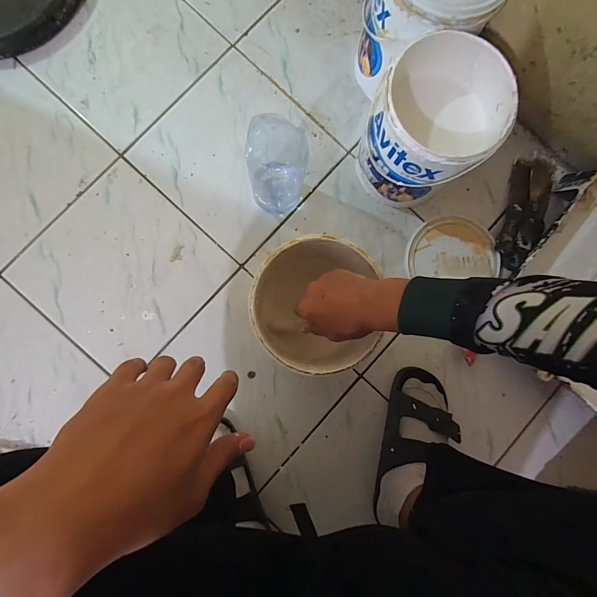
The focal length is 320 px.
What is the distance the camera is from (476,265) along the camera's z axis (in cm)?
60.2

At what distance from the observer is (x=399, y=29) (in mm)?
477

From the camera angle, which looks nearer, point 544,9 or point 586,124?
point 544,9

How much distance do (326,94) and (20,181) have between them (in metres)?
0.586

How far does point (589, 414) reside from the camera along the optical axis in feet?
1.878

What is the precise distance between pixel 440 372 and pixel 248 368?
36.4 centimetres

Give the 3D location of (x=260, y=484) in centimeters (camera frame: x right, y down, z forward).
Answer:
(-6.8, 33.4, 56.9)

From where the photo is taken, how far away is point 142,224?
58.0cm

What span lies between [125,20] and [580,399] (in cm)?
110.2

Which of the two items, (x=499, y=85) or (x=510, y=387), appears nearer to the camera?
(x=499, y=85)

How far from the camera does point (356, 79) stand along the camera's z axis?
0.621 m

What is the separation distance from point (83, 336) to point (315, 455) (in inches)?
18.51

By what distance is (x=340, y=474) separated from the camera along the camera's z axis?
0.577 meters

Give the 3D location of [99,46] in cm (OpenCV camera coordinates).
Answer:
(-37.4, -47.5, 59.7)

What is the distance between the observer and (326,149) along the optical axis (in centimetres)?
61.7

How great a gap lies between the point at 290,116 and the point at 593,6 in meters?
0.472

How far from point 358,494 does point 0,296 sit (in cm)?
72.9

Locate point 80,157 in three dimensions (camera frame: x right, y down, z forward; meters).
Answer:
(-0.398, -0.258, 0.580)

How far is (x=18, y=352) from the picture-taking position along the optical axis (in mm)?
558

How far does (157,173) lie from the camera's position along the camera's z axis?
591 millimetres
